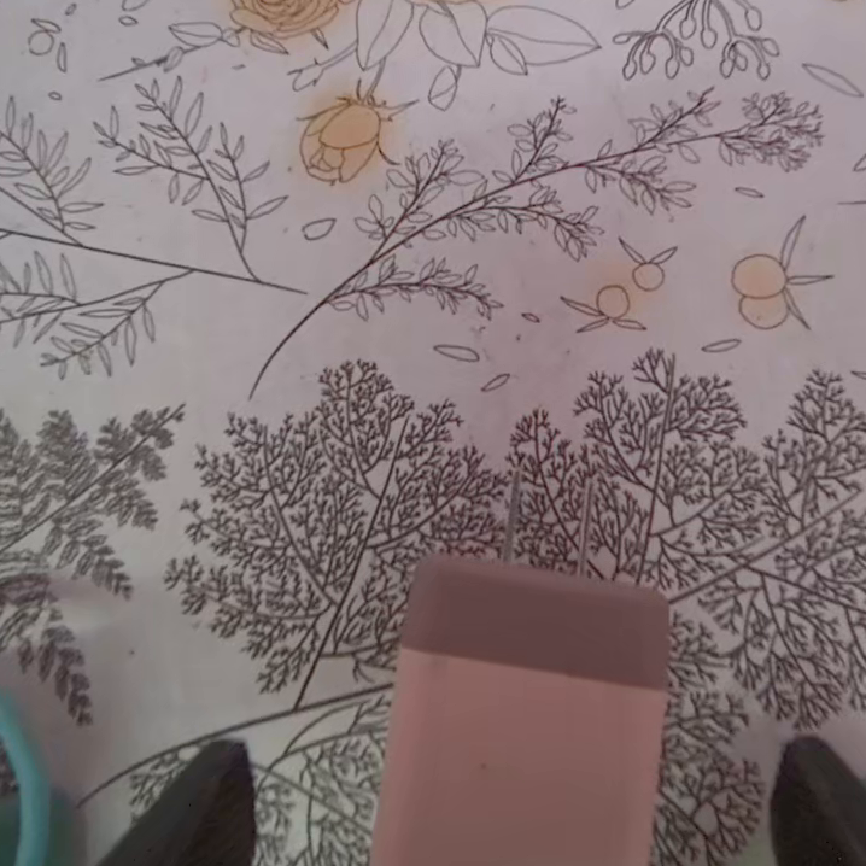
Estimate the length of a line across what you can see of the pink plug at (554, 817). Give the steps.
Real size ≈ 4.1 cm
Opposite edges: (379, 798), (653, 828)
Apparent size = √((653 - 379)² + (828 - 798)²) = 276 px
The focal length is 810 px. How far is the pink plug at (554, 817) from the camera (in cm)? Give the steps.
Depth = focal length × real size / apparent size = 810 × 4.1 / 276 = 12.0 cm
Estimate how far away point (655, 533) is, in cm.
15.3
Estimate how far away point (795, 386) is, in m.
0.161
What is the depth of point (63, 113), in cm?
18.0
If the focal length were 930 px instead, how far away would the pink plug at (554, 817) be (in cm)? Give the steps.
Depth = focal length × real size / apparent size = 930 × 4.1 / 276 = 13.8 cm
